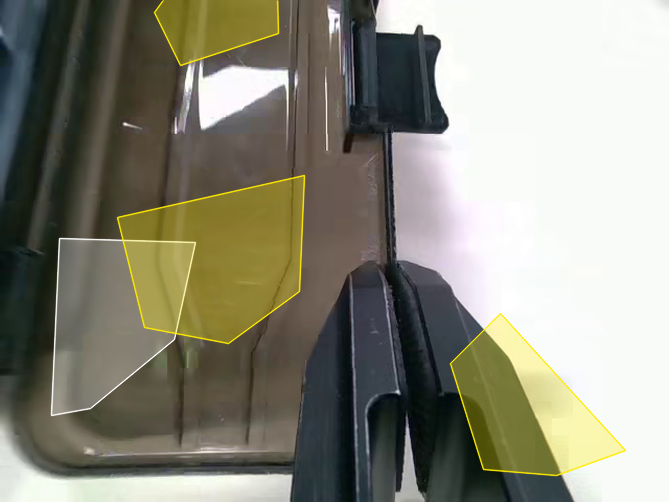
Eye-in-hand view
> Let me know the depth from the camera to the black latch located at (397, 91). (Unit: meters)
It's about 0.112 metres away.
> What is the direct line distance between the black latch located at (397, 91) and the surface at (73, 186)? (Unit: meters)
Roughly 0.094 metres in a straight line.
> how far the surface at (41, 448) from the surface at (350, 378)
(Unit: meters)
Straight line: 0.081 metres.
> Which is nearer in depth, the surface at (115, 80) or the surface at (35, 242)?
Closer: the surface at (35, 242)
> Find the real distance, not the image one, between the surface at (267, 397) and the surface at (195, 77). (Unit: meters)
Just about 0.099 metres.
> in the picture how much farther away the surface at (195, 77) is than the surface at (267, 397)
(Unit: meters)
0.025 metres farther.
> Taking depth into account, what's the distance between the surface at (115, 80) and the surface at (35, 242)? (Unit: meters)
I get 0.057 metres.
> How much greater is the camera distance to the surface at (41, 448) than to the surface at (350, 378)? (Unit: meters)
I'd say 0.032 metres.
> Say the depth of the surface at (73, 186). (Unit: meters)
Close to 0.114 metres.
